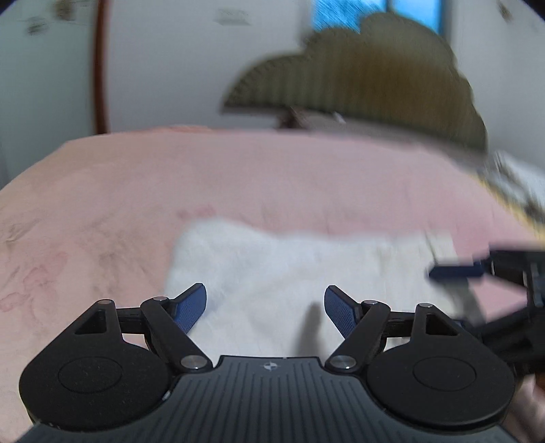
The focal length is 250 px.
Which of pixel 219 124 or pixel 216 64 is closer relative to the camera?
pixel 216 64

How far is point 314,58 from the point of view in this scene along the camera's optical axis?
108.0 cm

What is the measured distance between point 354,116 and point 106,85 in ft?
4.65

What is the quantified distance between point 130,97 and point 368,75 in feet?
4.32

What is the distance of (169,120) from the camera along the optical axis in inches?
48.54

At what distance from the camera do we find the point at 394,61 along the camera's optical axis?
108.7 centimetres

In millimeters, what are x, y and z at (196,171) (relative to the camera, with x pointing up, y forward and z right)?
(96, 393, -120)

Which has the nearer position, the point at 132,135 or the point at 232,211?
the point at 232,211

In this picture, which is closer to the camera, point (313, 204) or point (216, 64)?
point (313, 204)

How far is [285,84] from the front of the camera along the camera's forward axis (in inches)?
45.56

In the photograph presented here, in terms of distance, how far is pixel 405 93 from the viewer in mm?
1201

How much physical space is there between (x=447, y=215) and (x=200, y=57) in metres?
1.30

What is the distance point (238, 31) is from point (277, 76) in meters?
0.33

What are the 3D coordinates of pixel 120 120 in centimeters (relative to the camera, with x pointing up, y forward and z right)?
(63.1, 117.2, -85.8)

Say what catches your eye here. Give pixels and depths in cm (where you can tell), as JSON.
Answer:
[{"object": "white textured fabric pants", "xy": [282, 272]}, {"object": "pink bedspread", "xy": [238, 177], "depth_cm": 39.0}]

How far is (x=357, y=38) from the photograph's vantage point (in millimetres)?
1016

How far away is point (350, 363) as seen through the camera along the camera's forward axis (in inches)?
2.35

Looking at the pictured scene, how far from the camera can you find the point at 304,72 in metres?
1.13
